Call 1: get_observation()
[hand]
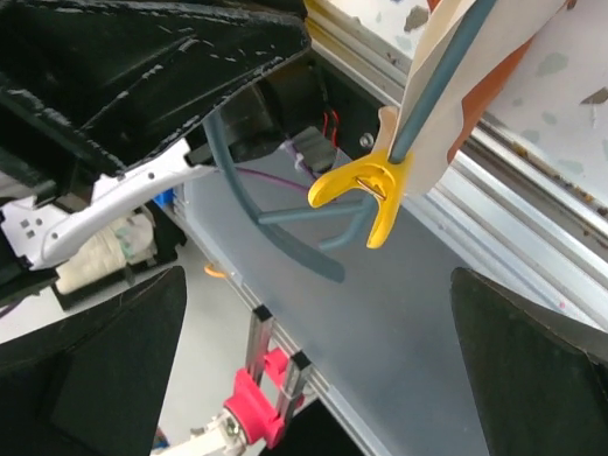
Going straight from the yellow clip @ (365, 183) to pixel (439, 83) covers five centimetres.
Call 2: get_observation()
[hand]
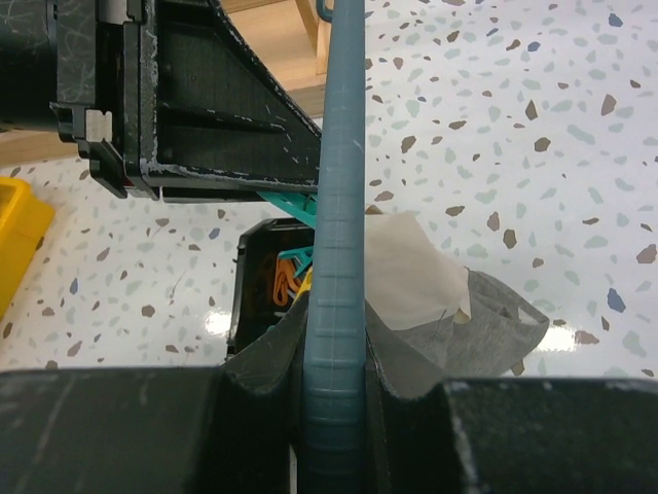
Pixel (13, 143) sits fifty-eight centimetres from the camera.
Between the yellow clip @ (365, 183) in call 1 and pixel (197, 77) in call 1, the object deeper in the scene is the yellow clip @ (365, 183) in call 1.
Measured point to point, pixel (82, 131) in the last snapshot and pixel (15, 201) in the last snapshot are fifty-one centimetres apart.
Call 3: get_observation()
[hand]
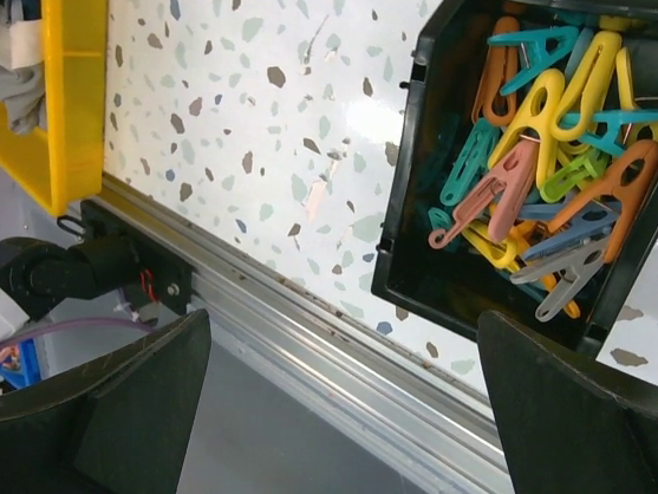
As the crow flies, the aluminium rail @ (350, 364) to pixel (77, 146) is thirty-seven centimetres.
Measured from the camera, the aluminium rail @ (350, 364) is forty-one centimetres away.
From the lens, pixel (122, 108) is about fifty centimetres away.
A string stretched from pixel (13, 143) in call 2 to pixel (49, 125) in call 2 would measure fifty-eight centimetres.
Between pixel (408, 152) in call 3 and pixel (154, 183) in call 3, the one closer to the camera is pixel (408, 152) in call 3.
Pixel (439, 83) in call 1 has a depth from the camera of seventeen centimetres.
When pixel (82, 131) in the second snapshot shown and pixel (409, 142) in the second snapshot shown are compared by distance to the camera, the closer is pixel (82, 131) in the second snapshot shown.
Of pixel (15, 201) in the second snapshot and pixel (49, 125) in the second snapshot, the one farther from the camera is pixel (15, 201) in the second snapshot.
